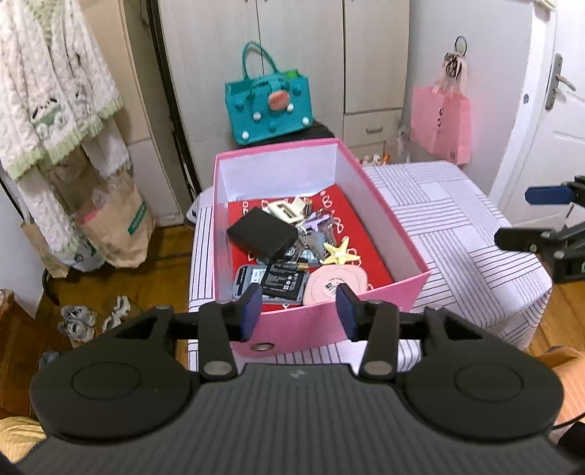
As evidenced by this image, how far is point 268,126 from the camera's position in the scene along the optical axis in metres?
0.936

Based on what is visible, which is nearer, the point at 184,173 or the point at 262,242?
the point at 262,242

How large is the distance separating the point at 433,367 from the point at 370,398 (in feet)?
0.060

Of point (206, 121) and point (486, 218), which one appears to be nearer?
point (486, 218)

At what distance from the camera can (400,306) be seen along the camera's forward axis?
266 millimetres

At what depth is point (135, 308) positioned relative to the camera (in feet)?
3.363

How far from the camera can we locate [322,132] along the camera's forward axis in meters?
1.010

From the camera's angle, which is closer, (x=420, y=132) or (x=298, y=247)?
(x=298, y=247)

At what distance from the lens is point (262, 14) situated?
782 millimetres

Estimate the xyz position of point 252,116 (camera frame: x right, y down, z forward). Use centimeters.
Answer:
(-15.1, -38.4, 88.5)

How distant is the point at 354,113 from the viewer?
1.195 m

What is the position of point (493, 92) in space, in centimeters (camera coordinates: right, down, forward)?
(68.7, -46.6, 67.5)

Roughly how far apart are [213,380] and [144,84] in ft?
4.194

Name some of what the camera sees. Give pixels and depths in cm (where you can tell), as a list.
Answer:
- pink round disc (336, 283)
- cream clip (287, 210): 43.1 cm
- yellow starfish (338, 252): 35.7 cm
- pink paper bag (441, 124): 92.6 cm
- striped table (453, 205): 47.3 cm
- black case (261, 236): 36.2 cm

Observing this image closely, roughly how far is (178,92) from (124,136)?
1.220 feet

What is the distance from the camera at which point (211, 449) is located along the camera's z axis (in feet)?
0.116

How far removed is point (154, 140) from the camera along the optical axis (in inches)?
42.61

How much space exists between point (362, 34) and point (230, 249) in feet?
3.571
